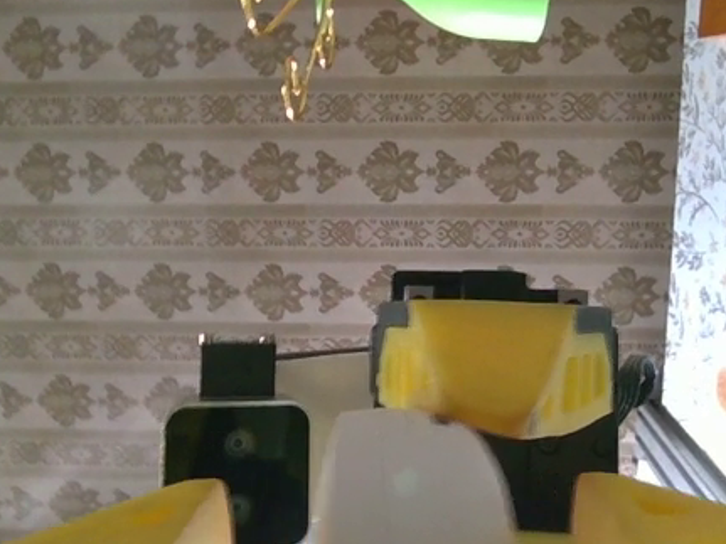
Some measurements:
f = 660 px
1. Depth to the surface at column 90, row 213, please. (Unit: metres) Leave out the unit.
0.79
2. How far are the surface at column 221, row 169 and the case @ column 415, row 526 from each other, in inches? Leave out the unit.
28
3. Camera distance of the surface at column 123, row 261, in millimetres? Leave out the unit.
800
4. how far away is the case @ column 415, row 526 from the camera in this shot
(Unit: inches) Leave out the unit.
3
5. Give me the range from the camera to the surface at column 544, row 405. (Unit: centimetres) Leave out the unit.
11
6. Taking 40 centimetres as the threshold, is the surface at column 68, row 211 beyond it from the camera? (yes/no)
Yes.
